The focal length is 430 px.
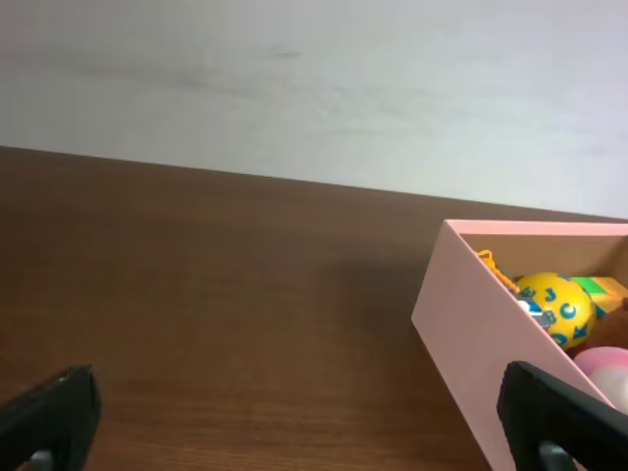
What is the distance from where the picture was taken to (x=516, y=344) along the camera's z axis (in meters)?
0.25

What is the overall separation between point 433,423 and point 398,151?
1.331 feet

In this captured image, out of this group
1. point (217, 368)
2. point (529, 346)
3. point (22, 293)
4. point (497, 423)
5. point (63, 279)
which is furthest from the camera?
point (63, 279)

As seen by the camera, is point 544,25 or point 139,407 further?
point 544,25

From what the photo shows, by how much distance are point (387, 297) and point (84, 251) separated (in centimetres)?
29.9

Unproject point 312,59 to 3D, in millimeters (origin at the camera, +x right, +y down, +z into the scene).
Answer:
(-3, -228, 550)

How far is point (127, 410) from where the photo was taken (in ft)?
0.88

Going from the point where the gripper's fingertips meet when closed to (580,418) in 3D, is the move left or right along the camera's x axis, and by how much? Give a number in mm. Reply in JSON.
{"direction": "right", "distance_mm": 47}

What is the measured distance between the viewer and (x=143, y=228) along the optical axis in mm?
461

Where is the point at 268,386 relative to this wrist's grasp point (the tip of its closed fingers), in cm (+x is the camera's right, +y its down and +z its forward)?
(-2.9, 7.4, 20.6)

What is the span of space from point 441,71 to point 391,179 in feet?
0.53

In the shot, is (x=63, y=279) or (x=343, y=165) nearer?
(x=63, y=279)

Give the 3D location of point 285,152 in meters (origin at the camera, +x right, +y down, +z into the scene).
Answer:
(-0.041, -0.120, 0.613)

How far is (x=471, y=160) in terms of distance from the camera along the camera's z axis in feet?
2.03

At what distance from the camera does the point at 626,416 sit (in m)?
0.07

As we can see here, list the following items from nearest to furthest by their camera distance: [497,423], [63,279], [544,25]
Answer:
[497,423]
[63,279]
[544,25]

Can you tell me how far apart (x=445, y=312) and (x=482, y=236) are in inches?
2.76

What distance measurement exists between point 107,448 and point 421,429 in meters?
0.20

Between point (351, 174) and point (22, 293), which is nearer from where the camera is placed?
point (22, 293)

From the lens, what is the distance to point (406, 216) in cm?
57.2

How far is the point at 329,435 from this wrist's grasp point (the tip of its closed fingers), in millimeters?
204

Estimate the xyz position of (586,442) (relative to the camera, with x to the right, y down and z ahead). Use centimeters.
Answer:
(4.4, 3.4, 6.9)

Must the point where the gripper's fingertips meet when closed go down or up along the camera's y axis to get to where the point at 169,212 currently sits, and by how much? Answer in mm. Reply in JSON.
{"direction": "up", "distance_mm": 61}

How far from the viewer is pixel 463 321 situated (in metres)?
0.30

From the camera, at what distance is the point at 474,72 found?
0.56 meters

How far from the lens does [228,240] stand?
0.46 m

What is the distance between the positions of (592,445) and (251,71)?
564 millimetres
